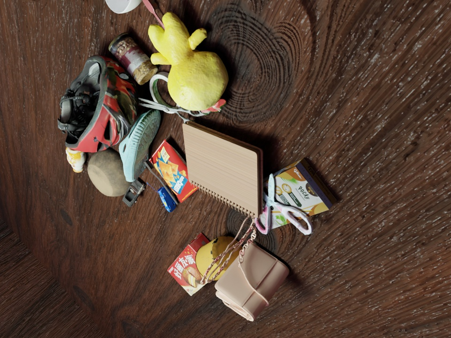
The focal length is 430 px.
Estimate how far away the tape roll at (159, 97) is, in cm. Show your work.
Edge pixels: (165, 71), (178, 110)
Physical size: about 9.2 cm
Size in pixels = sqrt((178 - 165)^2 + (110 - 71)^2) = 41 px
Distance from the camera = focal length * physical size / size in pixels = 430 * 9.2 / 41 = 96.5 cm
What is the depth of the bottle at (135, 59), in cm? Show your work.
Edge pixels: (115, 37), (150, 78)
Physical size: about 11.9 cm
Size in pixels = sqrt((150 - 115)^2 + (78 - 37)^2) = 54 px
Distance from the camera = focal length * physical size / size in pixels = 430 * 11.9 / 54 = 94.8 cm
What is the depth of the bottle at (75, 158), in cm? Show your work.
Edge pixels: (75, 150), (75, 172)
Physical size: about 7.4 cm
Size in pixels = 172 - 150 = 22 px
Distance from the camera = focal length * physical size / size in pixels = 430 * 7.4 / 22 = 144.6 cm
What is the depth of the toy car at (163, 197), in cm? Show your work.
Edge pixels: (151, 186), (169, 212)
Physical size: about 8.8 cm
Size in pixels = sqrt((169 - 151)^2 + (212 - 186)^2) = 32 px
Distance from the camera = focal length * physical size / size in pixels = 430 * 8.8 / 32 = 118.3 cm
